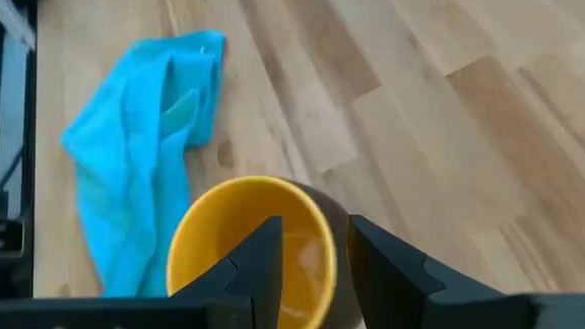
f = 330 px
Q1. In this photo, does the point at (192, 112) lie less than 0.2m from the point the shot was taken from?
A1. No

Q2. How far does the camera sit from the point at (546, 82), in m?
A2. Roughly 0.243m

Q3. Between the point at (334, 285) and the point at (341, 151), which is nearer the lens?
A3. The point at (334, 285)

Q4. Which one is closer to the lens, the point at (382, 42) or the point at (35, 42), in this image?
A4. The point at (382, 42)

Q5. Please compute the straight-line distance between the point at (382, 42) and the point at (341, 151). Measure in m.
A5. Roughly 0.111m

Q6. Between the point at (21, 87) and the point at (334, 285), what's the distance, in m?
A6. Roughly 0.563m

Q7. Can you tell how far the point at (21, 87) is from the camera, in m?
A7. Roughly 0.477m

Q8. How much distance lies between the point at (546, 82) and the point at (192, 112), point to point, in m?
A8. Roughly 0.290m

